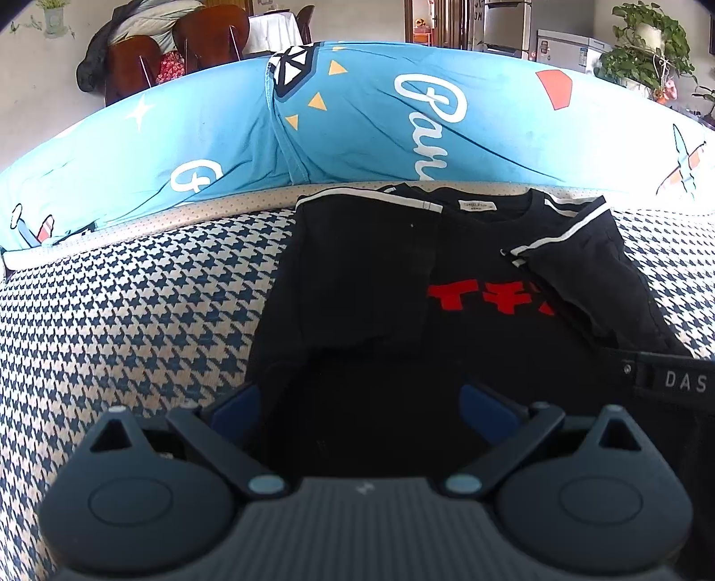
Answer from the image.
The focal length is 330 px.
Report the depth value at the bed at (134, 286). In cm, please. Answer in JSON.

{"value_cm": 28.4}

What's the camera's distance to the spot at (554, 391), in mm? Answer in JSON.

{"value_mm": 190}

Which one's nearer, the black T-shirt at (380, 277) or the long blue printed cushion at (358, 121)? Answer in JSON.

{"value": "black T-shirt"}

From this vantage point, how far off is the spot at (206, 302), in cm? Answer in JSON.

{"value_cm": 26.3}

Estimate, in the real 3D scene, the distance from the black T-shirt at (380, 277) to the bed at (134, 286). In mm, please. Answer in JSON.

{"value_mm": 250}

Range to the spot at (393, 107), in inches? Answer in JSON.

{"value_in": 12.7}

